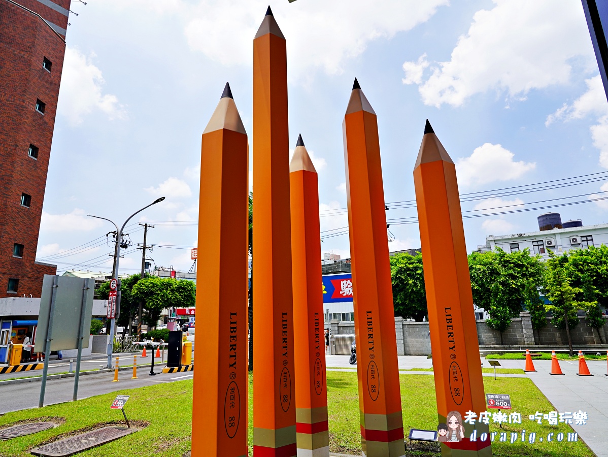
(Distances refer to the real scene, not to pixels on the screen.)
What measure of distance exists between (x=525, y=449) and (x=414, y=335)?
18693 millimetres

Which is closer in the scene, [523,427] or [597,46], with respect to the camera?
[597,46]

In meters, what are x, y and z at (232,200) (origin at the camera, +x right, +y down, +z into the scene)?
(-0.89, -0.34, 4.43)

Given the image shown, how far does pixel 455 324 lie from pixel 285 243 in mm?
2894

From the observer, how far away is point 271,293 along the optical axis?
4.78 meters

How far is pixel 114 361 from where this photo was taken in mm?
24344

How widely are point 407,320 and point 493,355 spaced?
1155cm

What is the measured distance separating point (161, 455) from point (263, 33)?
7182 mm

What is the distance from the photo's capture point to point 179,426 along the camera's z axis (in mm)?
7824

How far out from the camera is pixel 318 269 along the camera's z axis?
6.49 meters

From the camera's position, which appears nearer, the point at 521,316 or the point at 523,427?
the point at 523,427

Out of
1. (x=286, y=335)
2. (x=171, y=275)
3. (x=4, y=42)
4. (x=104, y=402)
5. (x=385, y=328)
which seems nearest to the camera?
(x=286, y=335)

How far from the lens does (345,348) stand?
25.4 metres

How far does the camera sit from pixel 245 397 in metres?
4.27

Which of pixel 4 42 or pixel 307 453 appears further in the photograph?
pixel 4 42

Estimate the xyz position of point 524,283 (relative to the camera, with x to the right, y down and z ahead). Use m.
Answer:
(16.94, 4.19, 27.30)

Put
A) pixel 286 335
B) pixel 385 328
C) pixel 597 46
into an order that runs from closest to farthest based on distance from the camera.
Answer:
pixel 597 46 → pixel 286 335 → pixel 385 328

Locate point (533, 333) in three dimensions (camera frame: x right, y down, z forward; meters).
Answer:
(17.58, 8.02, 27.20)

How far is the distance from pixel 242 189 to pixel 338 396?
8.75 m

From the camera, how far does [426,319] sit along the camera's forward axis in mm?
30953

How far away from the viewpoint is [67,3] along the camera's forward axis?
102 ft

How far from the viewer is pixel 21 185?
2630 cm

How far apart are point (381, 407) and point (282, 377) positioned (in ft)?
6.06
